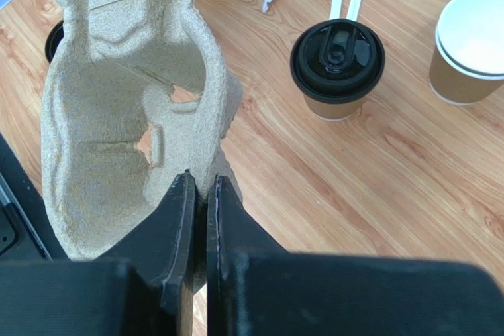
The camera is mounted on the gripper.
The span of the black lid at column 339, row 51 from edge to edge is 8.6 centimeters.
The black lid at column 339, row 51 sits 40.8 centimeters from the camera.
